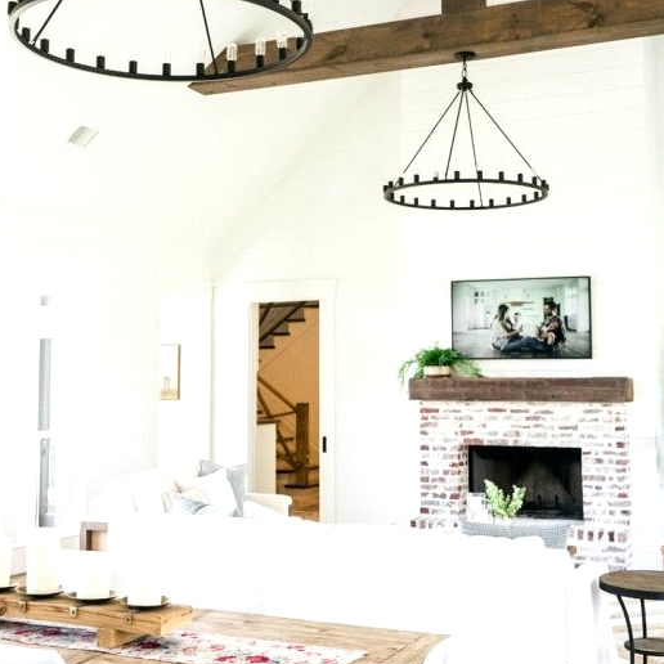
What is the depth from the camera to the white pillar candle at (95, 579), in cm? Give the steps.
Edge pixels: (93, 551), (93, 601)
Real size across the line of sight: about 13.3 cm
Size in pixels = 601 - 551 = 50 px
Focal length: about 1130 px
Depth = focal length * real size / size in pixels = 1130 * 13.3 / 50 = 300.6 cm
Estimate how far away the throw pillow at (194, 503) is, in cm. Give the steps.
Edge pixels: (167, 501), (216, 509)
Real size across the line of sight: about 28.2 cm
Size in pixels = sqrt((216 - 167)^2 + (509 - 501)^2) = 50 px
Depth = focal length * real size / size in pixels = 1130 * 28.2 / 50 = 637.3 cm
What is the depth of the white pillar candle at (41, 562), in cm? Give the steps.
Edge pixels: (43, 527), (42, 596)
Real size across the line of sight: about 18.4 cm
Size in pixels = sqrt((43 - 42)^2 + (596 - 527)^2) = 69 px
Depth = focal length * real size / size in pixels = 1130 * 18.4 / 69 = 301.3 cm
